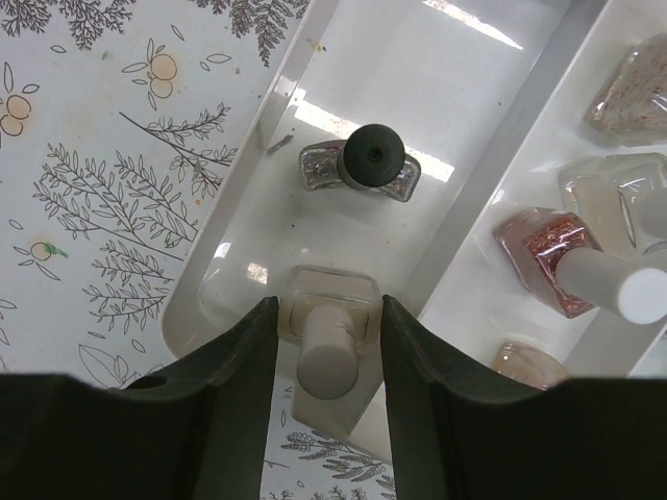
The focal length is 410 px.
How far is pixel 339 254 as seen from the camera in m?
0.170

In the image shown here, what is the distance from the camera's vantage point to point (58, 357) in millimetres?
182

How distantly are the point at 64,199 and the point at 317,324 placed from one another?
0.416ft

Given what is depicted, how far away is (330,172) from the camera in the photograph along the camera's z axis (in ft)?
0.437

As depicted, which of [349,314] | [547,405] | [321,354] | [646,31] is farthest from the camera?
[646,31]

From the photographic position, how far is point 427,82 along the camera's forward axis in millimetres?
157

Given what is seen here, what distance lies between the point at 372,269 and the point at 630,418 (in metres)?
0.140

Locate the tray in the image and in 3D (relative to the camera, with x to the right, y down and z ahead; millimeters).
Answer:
(396, 73), at (24, -70, 156)

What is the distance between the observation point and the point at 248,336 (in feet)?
0.334

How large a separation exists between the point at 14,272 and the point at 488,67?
0.700 ft

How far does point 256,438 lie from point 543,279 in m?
0.106

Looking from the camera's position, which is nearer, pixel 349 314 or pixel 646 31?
pixel 349 314

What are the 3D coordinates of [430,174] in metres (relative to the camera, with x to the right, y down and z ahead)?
(0.039, -0.032, 0.164)

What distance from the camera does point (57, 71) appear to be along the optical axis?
0.158 meters

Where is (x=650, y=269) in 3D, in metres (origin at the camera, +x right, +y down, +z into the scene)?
(0.082, 0.004, 0.105)

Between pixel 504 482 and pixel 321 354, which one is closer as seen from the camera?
pixel 504 482

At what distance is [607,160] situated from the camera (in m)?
0.148

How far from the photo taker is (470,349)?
0.179 m
